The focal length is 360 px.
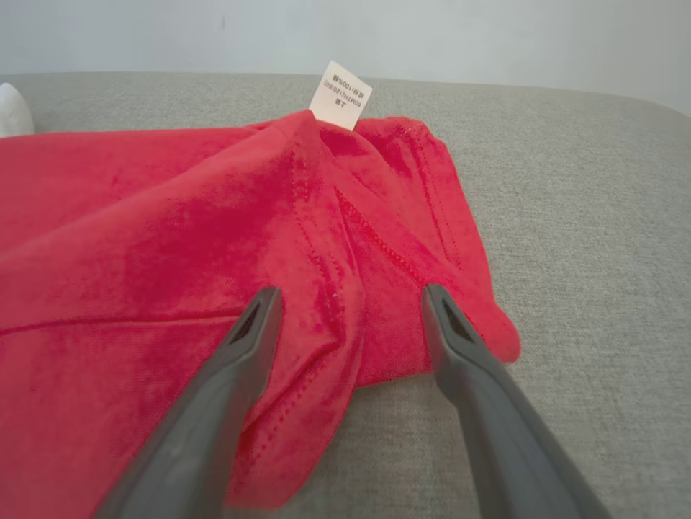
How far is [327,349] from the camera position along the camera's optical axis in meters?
0.105

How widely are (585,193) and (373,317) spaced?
0.150 meters

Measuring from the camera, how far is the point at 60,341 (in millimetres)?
103

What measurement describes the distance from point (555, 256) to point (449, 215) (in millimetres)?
51

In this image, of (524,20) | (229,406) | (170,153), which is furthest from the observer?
(524,20)

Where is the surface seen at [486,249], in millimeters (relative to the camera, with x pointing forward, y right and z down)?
(156, 64, -5)

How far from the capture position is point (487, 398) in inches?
2.73

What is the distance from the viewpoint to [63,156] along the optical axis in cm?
15.5

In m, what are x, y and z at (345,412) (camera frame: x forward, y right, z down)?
(0.108, 0.000, 0.049)

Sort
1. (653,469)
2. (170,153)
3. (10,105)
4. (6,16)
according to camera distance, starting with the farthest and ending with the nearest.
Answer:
(6,16) > (10,105) > (170,153) > (653,469)

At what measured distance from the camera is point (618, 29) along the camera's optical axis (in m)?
0.414

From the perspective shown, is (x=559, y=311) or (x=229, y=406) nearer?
(x=229, y=406)

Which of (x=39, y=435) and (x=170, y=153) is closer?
(x=39, y=435)

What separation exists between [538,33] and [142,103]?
17.49 inches

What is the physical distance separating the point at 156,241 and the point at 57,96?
0.254 m

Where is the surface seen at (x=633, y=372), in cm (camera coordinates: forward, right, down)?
(11.7, 10.4, 4.0)

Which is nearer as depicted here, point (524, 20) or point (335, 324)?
point (335, 324)

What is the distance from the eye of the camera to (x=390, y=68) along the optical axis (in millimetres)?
469

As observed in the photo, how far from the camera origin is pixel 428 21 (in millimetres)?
432

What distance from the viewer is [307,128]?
14.5 centimetres

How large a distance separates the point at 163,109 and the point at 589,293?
0.899 feet

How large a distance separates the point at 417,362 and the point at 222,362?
6.3 cm

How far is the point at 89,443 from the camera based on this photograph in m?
0.091
